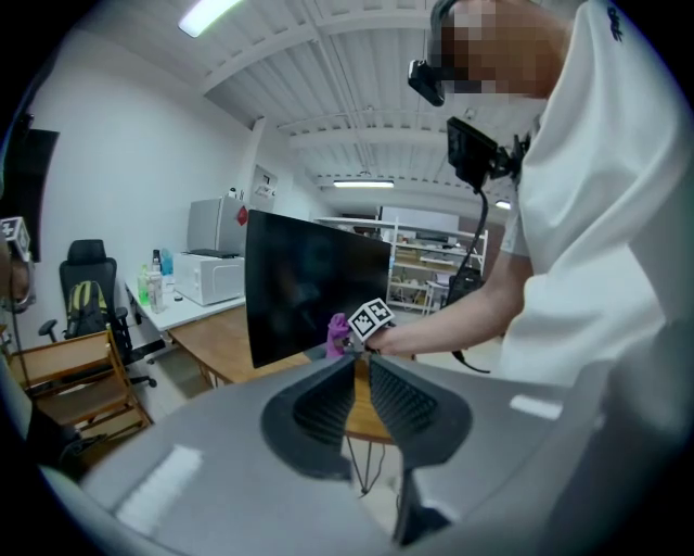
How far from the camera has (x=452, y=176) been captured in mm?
2475

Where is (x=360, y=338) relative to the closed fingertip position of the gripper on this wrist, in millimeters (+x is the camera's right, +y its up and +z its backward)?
(11, -96, -275)

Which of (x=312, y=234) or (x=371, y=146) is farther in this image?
(x=371, y=146)

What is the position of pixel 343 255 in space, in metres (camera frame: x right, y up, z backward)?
(-0.029, 0.065, -0.494)

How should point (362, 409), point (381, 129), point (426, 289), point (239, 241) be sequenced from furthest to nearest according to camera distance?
1. point (426, 289)
2. point (381, 129)
3. point (239, 241)
4. point (362, 409)

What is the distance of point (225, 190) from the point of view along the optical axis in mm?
1491

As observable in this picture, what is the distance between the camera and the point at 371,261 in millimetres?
609

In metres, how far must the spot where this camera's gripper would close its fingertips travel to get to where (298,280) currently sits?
0.31

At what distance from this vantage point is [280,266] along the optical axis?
1.129ft

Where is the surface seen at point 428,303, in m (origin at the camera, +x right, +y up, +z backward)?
(1.437, -0.502, -2.917)

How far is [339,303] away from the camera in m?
0.51

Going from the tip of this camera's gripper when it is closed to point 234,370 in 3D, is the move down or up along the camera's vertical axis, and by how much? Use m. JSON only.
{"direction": "down", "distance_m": 0.221}

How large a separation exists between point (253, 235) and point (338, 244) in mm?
241

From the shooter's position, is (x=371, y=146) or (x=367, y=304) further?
(x=371, y=146)

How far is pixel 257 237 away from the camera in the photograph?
0.30m

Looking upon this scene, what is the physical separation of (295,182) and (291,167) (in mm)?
418

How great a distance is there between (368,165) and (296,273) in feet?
10.14

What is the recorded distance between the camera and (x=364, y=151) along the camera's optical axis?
2235mm

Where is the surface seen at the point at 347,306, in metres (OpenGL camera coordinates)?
(-0.017, -0.099, -0.540)

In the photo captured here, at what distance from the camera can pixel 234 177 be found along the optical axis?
1565 mm

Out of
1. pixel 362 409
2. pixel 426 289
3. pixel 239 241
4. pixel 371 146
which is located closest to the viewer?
pixel 362 409

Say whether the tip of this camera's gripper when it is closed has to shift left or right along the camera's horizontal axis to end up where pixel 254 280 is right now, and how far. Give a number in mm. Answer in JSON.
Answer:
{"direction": "left", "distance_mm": 207}

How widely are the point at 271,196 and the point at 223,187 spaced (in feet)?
2.14

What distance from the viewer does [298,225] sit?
0.37 metres

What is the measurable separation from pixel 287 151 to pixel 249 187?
38.47 inches

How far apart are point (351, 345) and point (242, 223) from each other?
1520 mm

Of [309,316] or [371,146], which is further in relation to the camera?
[371,146]
